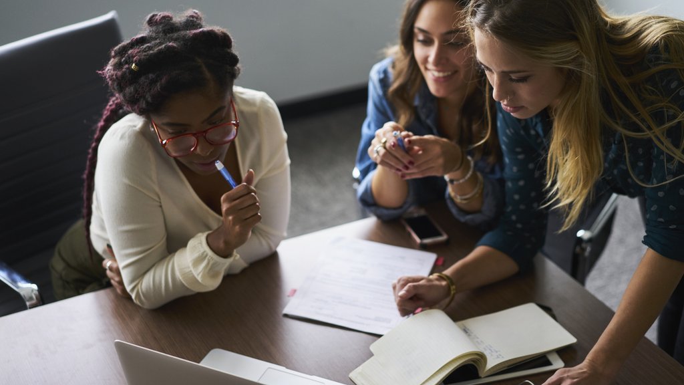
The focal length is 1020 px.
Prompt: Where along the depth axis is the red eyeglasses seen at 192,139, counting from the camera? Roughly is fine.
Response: The red eyeglasses seen at 192,139 sits about 171 centimetres away.

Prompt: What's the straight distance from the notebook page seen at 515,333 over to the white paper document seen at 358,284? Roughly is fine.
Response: Roughly 30 centimetres.

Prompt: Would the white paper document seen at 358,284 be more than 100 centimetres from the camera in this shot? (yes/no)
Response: Yes

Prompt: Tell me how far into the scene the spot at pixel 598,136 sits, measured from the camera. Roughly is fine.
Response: Estimated at 165 centimetres.

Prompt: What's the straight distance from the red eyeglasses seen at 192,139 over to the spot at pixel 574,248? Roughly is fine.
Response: 88 centimetres

